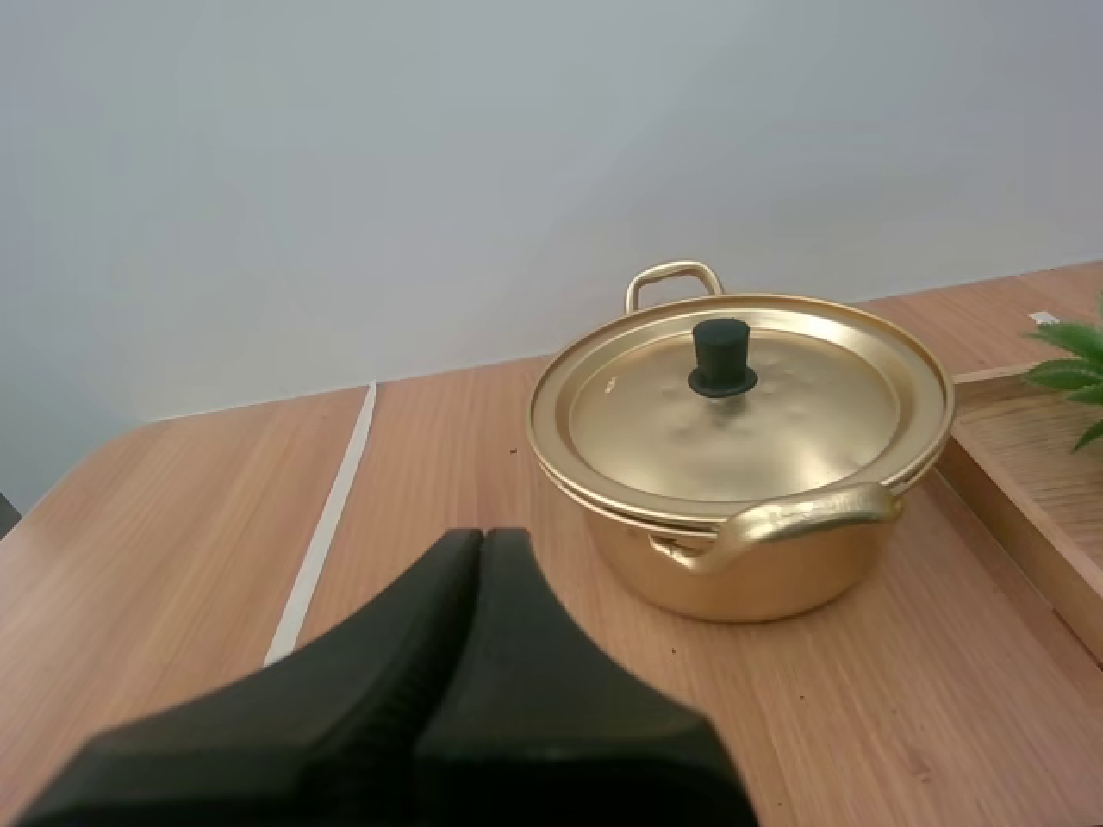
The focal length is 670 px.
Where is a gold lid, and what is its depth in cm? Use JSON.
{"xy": [848, 405], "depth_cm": 26.0}
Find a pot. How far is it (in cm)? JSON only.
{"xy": [741, 438], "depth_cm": 25.2}
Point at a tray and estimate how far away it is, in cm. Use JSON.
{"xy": [1009, 464], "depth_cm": 31.0}
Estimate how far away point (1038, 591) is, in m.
0.258
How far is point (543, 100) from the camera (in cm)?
41.0
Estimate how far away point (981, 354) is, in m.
0.406
